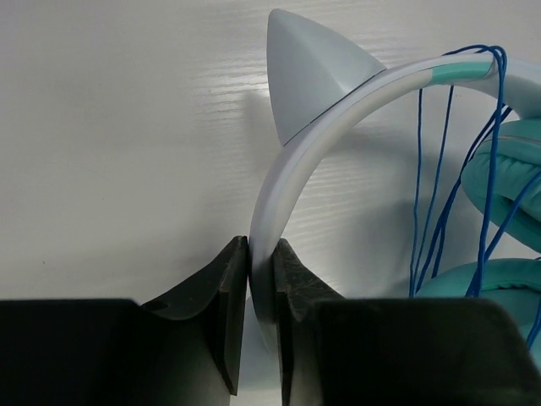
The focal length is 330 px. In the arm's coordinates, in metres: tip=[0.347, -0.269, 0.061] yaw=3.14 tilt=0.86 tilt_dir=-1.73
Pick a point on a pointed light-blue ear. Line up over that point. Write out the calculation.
Pointed light-blue ear: at (316, 67)
Going straight down, the gripper lands at: (260, 243)
Error right in the picture ≈ 0.016 m
Error up in the picture ≈ 0.068 m
Picture right, in the arm's axes = (cos(yaw), sin(yaw)) = (cos(3.14), sin(3.14)) = (-1.000, 0.002)
Picture up, in the arm's axes = (-sin(yaw), cos(yaw)) = (-0.002, -1.000)
Move = error right × picture right + error up × picture up = 0.016 × (-1.000, 0.002) + 0.068 × (-0.002, -1.000) = (-0.016, -0.068) m
New position = tip + move = (0.347, -0.269) + (-0.016, -0.068) = (0.331, -0.337) m
Length of the move = √((-0.016)² + (-0.068)²) = 0.070 m
Lined up before moving (within 0.02 m)? 0.070 ≥ 0.02, so no
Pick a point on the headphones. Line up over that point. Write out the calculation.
Headphones: at (327, 84)
Going straight down, the gripper lands at: (260, 243)
Error right in the picture ≈ 0.020 m
Error up in the picture ≈ 0.062 m
Picture right, in the arm's axes = (cos(yaw), sin(yaw)) = (cos(3.14), sin(3.14)) = (-1.000, 0.002)
Picture up, in the arm's axes = (-sin(yaw), cos(yaw)) = (-0.002, -1.000)
Move = error right × picture right + error up × picture up = 0.020 × (-1.000, 0.002) + 0.062 × (-0.002, -1.000) = (-0.020, -0.062) m
New position = tip + move = (0.347, -0.269) + (-0.020, -0.062) = (0.327, -0.331) m
Length of the move = √((-0.020)² + (-0.062)²) = 0.065 m
Lined up before moving (within 0.02 m)? 0.065 ≥ 0.02, so no
